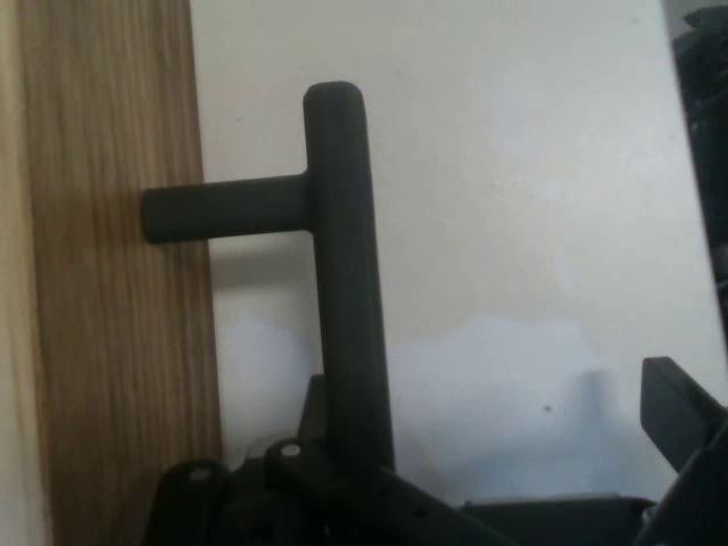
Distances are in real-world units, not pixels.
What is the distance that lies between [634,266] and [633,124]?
1.83 inches

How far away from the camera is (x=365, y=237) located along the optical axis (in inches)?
5.66

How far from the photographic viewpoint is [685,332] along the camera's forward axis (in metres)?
0.221

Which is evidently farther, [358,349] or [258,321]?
[258,321]

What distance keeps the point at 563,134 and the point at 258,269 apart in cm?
11.0

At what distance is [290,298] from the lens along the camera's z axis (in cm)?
23.1

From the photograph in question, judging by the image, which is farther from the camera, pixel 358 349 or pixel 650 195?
pixel 650 195

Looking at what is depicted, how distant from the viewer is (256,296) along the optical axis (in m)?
0.232

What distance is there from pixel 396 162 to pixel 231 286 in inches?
2.74

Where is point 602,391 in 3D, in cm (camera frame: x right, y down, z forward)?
(7.6, 3.8, 22.2)

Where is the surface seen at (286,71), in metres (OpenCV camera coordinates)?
(-0.027, -0.068, 0.235)

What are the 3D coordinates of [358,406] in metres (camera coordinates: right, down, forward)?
(-0.001, 0.027, 0.138)

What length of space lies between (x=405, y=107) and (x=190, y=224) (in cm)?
10.4

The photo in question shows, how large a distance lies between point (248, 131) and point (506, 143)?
87 millimetres

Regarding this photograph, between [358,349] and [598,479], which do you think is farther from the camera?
[598,479]

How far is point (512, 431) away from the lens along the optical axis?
0.223m

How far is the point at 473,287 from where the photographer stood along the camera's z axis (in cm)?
22.7

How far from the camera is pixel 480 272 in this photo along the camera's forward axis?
22.7cm

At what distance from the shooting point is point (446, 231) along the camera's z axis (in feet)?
0.749

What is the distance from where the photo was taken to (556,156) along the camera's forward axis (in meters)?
0.227

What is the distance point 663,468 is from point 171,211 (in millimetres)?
171
